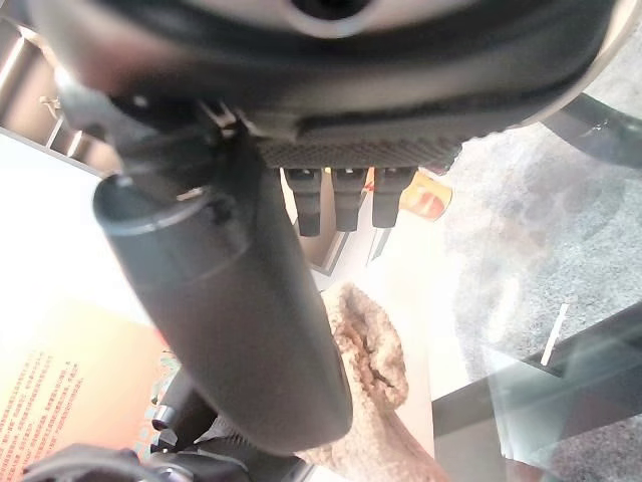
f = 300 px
The depth of the spot at [506, 18] is 1.6 inches.
The depth of the spot at [191, 351] is 2.4 inches.
The depth of the spot at [327, 398] is 3.4 inches.
The depth of the spot at [627, 446] is 6.9 inches.
The depth of the spot at [407, 175] is 4.2 inches.
The depth of the spot at [228, 285] is 2.2 inches.
The spot at [278, 449] lies at roughly 3.5 inches from the camera.
From the spot at [228, 285] to the spot at [407, 175] it is 3.1 inches.
